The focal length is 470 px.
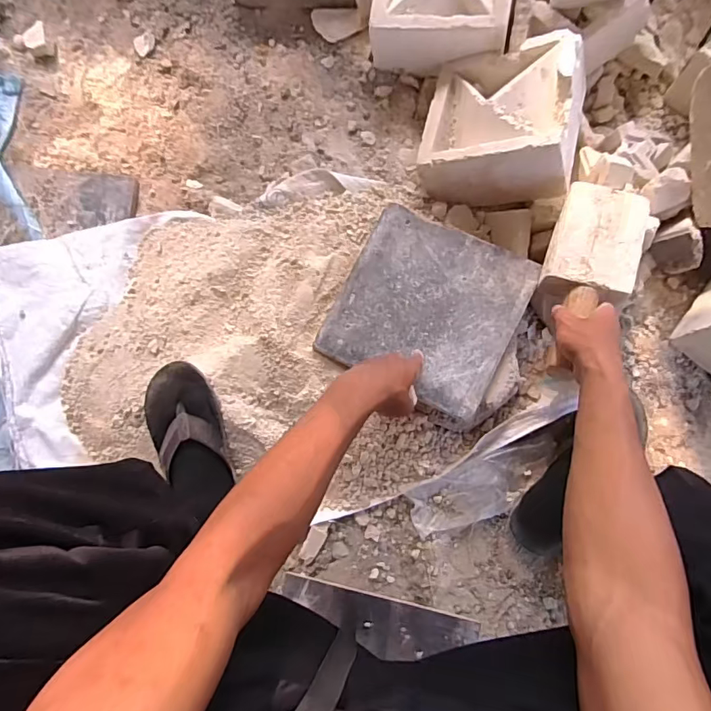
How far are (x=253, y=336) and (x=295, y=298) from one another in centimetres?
8.0

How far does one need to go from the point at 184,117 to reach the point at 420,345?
1.858 ft

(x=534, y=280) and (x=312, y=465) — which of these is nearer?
(x=312, y=465)

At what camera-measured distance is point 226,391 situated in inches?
26.02

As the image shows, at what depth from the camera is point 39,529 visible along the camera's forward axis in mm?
261

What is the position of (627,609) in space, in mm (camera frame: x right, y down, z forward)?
(196, 184, 324)

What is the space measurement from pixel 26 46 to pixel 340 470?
0.906m

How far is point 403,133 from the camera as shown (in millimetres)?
806

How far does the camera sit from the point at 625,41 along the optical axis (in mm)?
787

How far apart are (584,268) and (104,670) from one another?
2.059ft

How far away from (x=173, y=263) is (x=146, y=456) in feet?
0.984

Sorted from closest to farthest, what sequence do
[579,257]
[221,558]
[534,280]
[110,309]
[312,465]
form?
[221,558]
[312,465]
[579,257]
[534,280]
[110,309]

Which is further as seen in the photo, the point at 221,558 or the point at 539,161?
the point at 539,161

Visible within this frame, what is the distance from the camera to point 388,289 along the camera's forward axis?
687 mm

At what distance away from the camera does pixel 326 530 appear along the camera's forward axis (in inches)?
26.38

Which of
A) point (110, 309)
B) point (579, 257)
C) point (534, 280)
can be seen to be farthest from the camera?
point (110, 309)

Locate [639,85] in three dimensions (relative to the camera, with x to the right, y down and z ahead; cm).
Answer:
(46.7, -43.5, 83.0)

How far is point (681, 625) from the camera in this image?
1.023ft

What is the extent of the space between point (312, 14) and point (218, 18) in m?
0.171

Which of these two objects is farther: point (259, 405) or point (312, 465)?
point (259, 405)

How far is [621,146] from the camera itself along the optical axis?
74.6 cm

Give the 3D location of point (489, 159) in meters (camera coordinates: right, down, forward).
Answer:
(0.181, -0.260, 0.674)

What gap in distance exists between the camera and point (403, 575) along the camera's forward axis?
66.9cm
